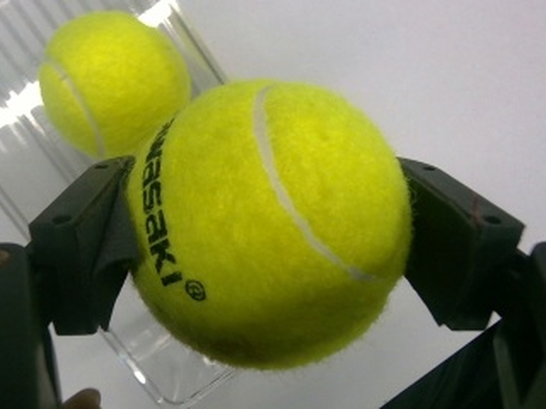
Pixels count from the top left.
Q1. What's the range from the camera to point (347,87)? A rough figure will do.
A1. 23 cm

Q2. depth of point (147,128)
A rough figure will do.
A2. 15 cm

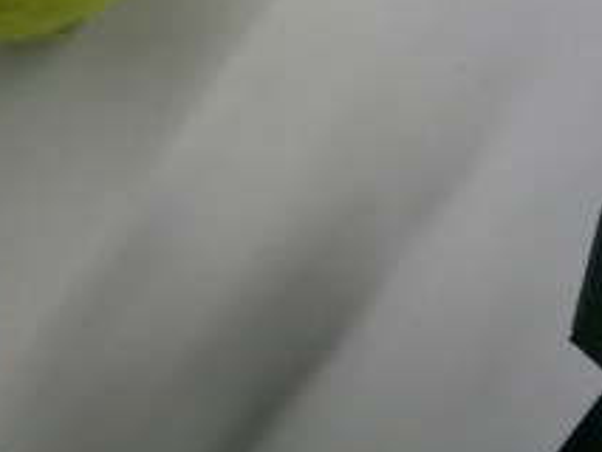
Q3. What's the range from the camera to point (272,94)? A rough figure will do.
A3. 13 cm

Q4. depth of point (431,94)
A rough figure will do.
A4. 14 cm

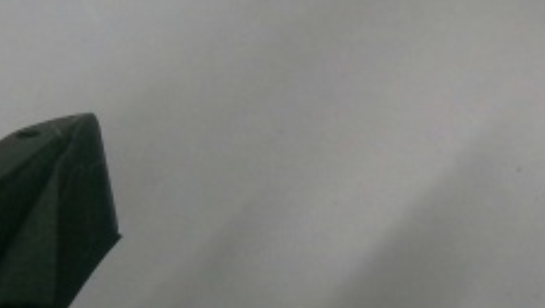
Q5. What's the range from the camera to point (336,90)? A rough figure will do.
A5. 14 cm

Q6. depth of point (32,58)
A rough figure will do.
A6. 14 cm

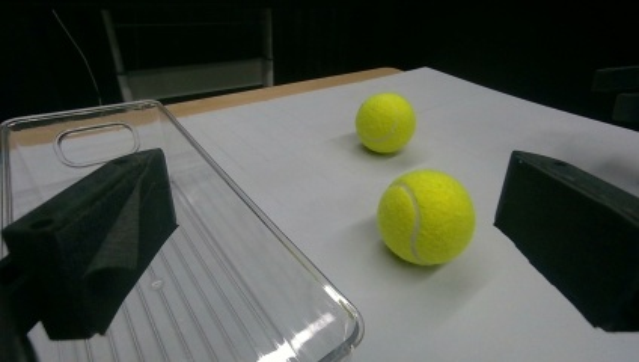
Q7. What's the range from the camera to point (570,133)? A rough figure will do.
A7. 48 cm

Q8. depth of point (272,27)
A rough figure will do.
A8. 173 cm

